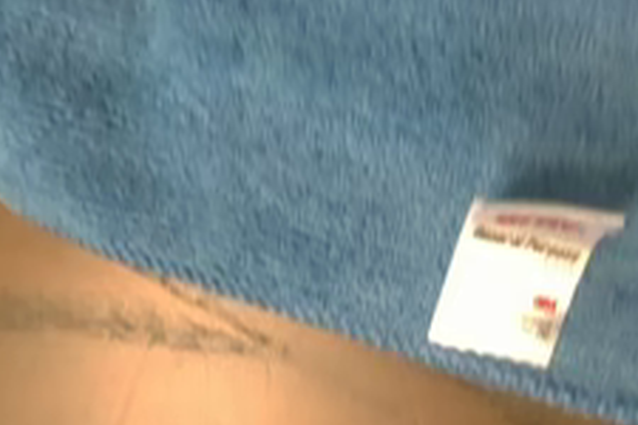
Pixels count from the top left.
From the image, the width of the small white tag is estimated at 0.02 meters.
